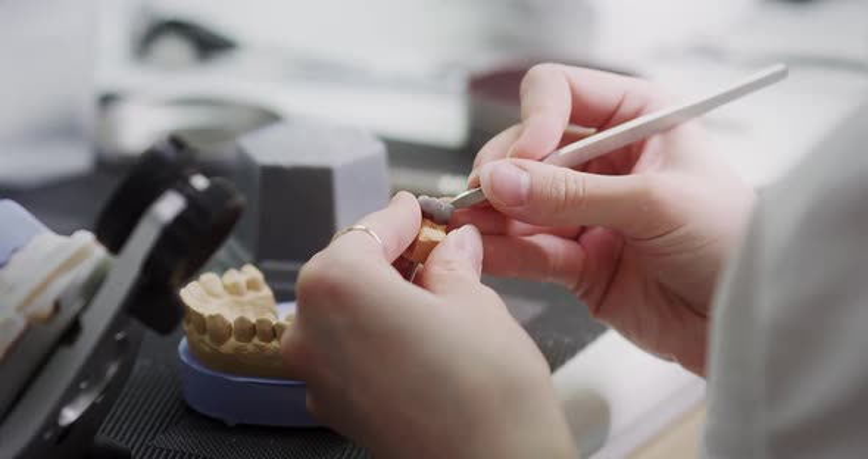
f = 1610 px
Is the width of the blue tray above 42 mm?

yes

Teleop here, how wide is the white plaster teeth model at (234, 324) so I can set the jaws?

roughly 56 mm

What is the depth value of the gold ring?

Around 650 mm.

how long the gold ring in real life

About 17 mm.

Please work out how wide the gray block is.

It's about 71 mm across.

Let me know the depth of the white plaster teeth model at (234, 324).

717 mm or so.

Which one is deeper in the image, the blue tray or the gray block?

The gray block lies farther out.

